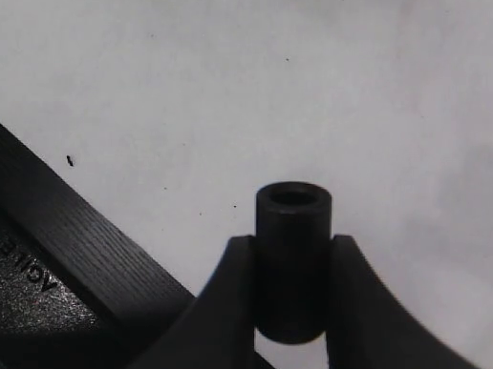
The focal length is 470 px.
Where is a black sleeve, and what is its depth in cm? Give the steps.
Pixel: (292, 252)
Opposite edges: (293, 181), (293, 344)
Span in the image = 344 - 181 = 163 px
Real span: about 3.8 cm
Distance from the camera = focal length * real span / span in the image = 470 * 3.8 / 163 = 11.0 cm
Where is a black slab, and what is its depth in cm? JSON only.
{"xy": [64, 252], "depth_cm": 31.9}
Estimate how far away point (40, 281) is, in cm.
31.5
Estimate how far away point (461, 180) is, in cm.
30.6
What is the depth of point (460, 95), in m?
0.313
